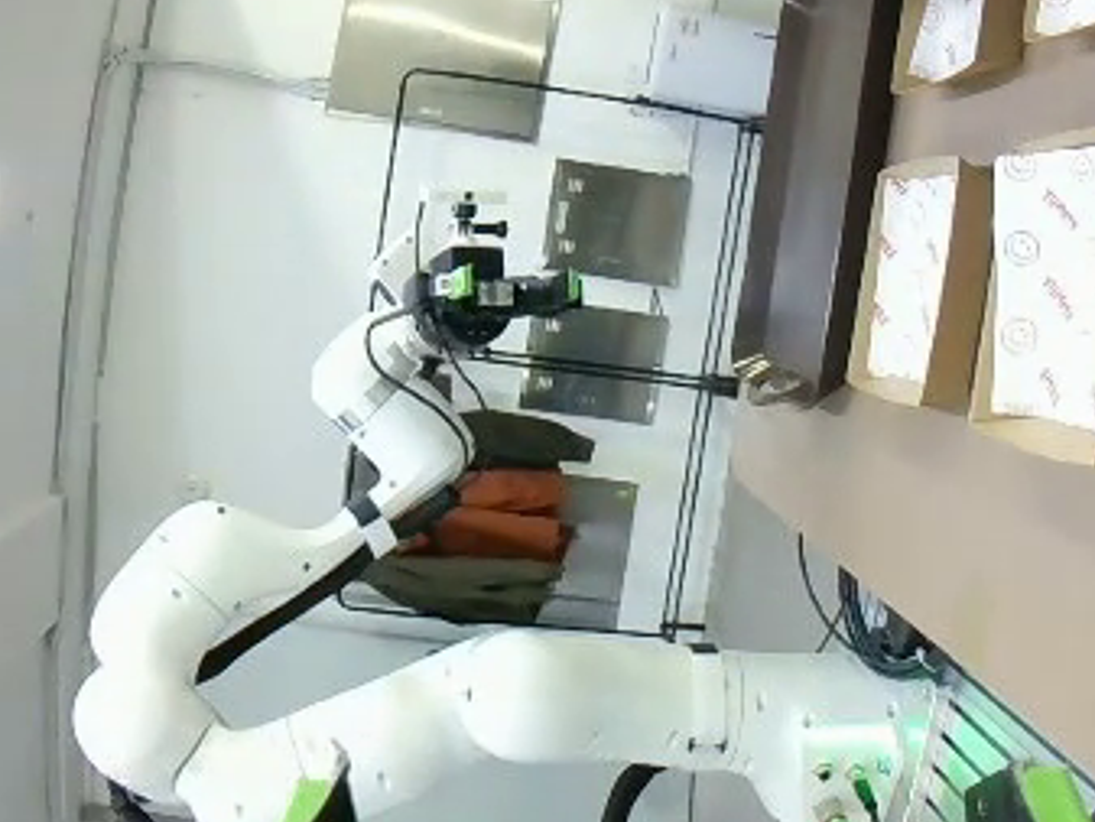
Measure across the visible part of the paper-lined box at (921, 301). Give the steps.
Physical size ≈ 14.8 cm
Opposite edges: (906, 404), (942, 159)
Apparent size = √((942 − 906)² + (404 − 159)²) = 248 px
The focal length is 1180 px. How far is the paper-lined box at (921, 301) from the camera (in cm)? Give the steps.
Distance = focal length × physical size / apparent size = 1180 × 14.8 / 248 = 70.4 cm
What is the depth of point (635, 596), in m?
4.585
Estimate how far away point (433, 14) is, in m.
4.205
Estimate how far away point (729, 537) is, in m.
4.335
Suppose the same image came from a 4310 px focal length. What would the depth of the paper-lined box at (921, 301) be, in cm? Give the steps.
Distance = focal length × physical size / apparent size = 4310 × 14.8 / 248 = 257.2 cm
